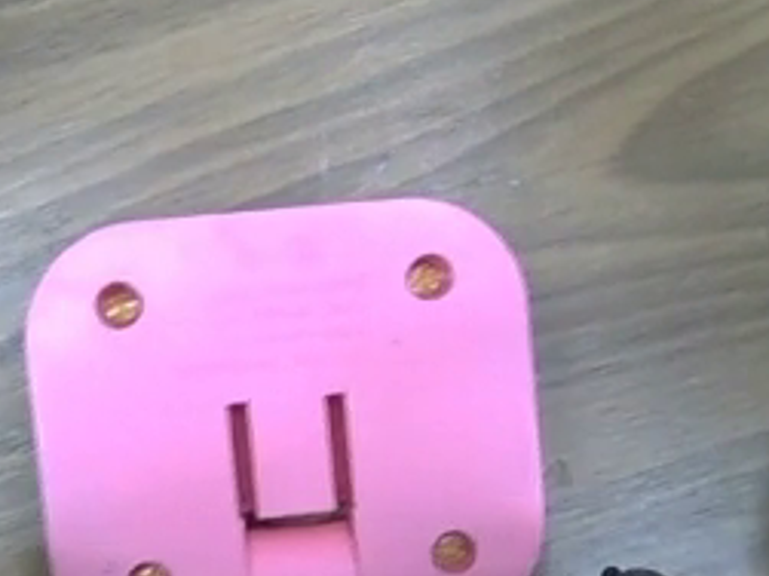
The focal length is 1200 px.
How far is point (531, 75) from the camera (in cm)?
16.8
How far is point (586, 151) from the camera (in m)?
0.169
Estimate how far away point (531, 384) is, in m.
0.154
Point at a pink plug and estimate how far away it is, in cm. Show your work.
Position in the image: (286, 464)
Edge pixels: (37, 473), (538, 431)
Apparent span = √((538 - 37)² + (473 - 431)²) = 503 px
Physical span ≈ 6.4 cm
Depth = focal length · physical span / apparent span = 1200 · 6.4 / 503 = 15.3 cm
